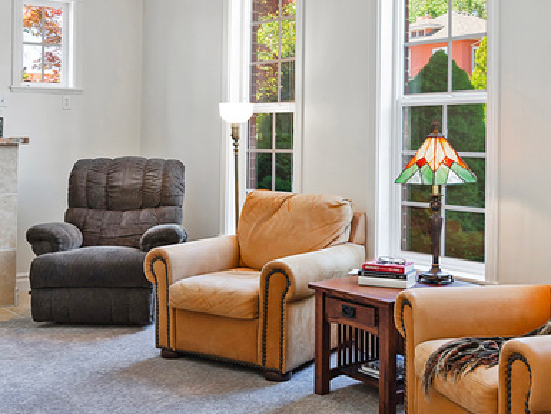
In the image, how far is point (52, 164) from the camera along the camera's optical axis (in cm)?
627

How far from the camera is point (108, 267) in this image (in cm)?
485

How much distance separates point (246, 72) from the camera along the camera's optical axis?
5.74 metres

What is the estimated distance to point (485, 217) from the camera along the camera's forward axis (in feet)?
13.2

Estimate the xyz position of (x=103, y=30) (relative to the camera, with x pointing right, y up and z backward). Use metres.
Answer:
(-1.45, 1.48, -6.47)

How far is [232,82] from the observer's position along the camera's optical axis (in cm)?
573

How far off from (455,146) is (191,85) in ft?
8.46

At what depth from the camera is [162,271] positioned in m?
4.26

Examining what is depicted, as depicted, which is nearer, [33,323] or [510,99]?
[510,99]

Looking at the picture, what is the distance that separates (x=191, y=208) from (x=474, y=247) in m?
2.62

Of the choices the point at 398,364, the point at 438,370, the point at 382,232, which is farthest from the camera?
the point at 382,232

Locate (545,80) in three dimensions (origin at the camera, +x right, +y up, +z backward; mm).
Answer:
(1244, 590, -3698)

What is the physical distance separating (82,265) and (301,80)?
5.97ft

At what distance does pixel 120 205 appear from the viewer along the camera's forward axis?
5.60m

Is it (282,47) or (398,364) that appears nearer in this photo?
(398,364)

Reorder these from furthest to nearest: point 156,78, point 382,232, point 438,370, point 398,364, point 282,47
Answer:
point 156,78 → point 282,47 → point 382,232 → point 398,364 → point 438,370

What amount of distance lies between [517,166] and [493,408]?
64.5 inches

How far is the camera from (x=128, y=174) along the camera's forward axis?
563 centimetres

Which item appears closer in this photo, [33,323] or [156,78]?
[33,323]

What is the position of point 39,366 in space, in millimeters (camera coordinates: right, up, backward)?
(-1229, -817, -4065)

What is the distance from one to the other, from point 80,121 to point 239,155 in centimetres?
156

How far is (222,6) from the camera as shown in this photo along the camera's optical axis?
226 inches

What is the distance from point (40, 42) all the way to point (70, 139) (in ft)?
2.70
